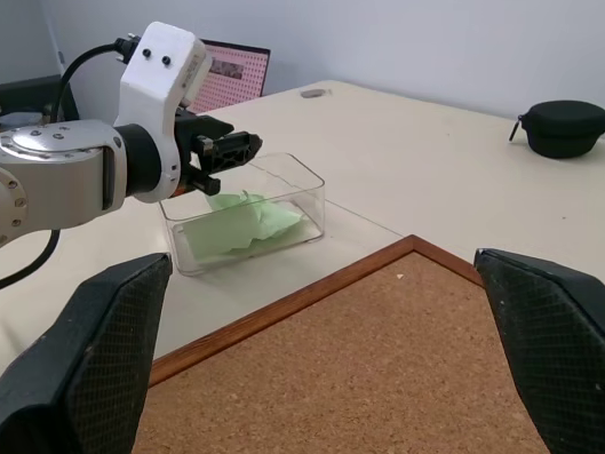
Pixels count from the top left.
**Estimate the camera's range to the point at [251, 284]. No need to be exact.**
37cm

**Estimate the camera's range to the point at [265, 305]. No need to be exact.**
33cm

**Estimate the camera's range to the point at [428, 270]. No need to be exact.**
36cm

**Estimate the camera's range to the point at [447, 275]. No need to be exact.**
36cm

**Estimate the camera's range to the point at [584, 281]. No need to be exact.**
8cm

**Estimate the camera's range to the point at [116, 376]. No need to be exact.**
7cm

